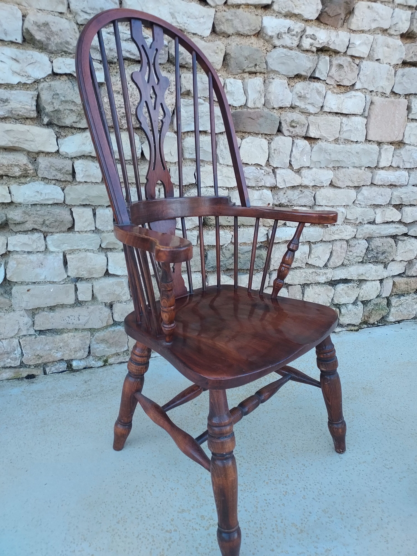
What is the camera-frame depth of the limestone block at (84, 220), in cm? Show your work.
Opposite edges: (83, 207), (83, 231)
Physical size across the line of sight ≈ 8.3 cm
Apparent size = 231 - 207 = 24 px
Focal length ≈ 390 px
Depth = focal length × physical size / apparent size = 390 × 8.3 / 24 = 134.9 cm
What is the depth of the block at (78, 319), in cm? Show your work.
Opposite edges: (34, 318), (111, 316)
Physical size across the line of sight ≈ 29.2 cm
Apparent size = √((111 - 34)² + (318 - 316)²) = 77 px
Depth = focal length × physical size / apparent size = 390 × 29.2 / 77 = 147.9 cm
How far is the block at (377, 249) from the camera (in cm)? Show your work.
Opposite edges: (365, 251), (396, 251)
Physical size across the line of sight ≈ 14.8 cm
Apparent size = 396 - 365 = 31 px
Depth = focal length × physical size / apparent size = 390 × 14.8 / 31 = 186.2 cm
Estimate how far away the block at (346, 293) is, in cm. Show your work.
Opposite edges: (334, 293), (358, 293)
Physical size across the line of sight ≈ 12.1 cm
Apparent size = 358 - 334 = 24 px
Depth = focal length × physical size / apparent size = 390 × 12.1 / 24 = 196.6 cm
